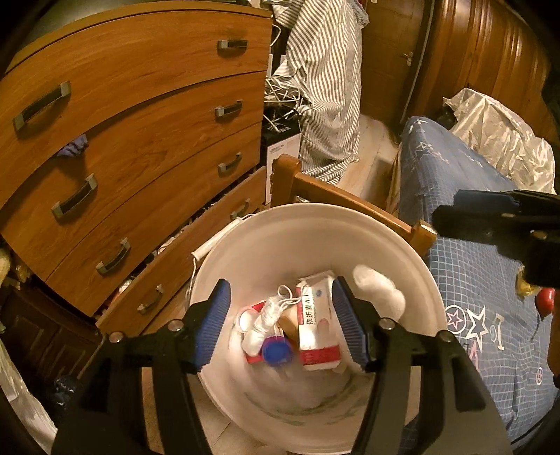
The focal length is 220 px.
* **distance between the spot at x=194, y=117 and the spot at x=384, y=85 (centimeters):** 233
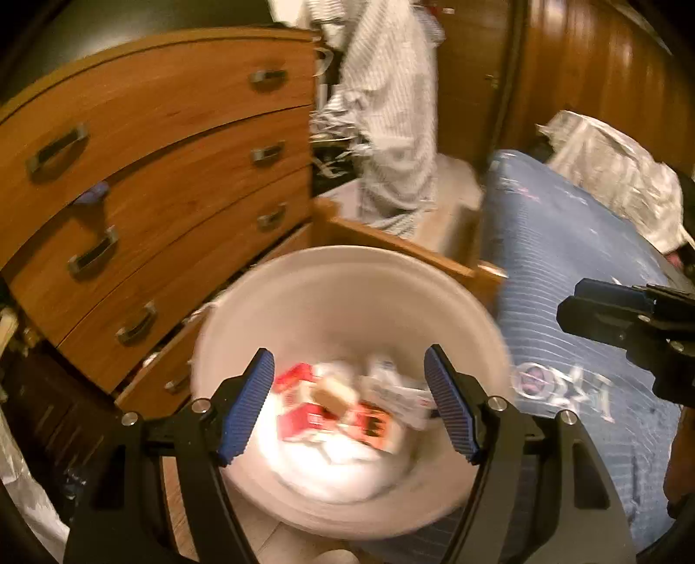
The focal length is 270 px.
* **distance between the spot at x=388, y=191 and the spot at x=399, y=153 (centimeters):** 18
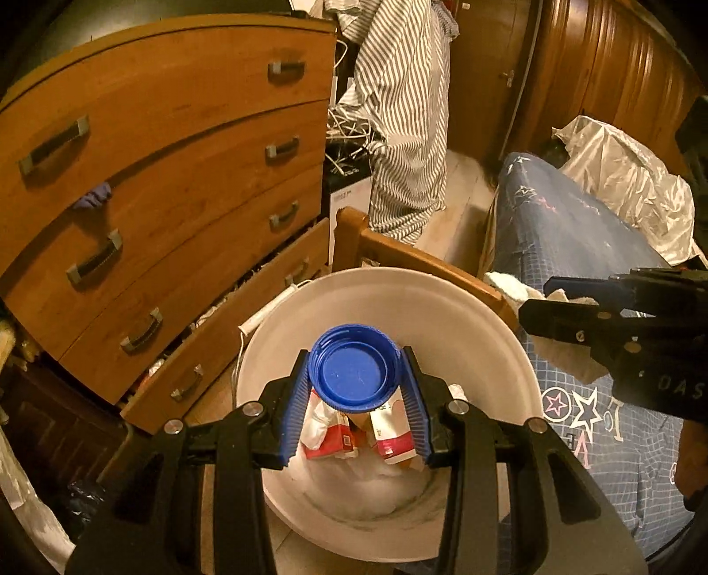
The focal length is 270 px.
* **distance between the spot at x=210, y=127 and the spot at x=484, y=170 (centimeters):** 226
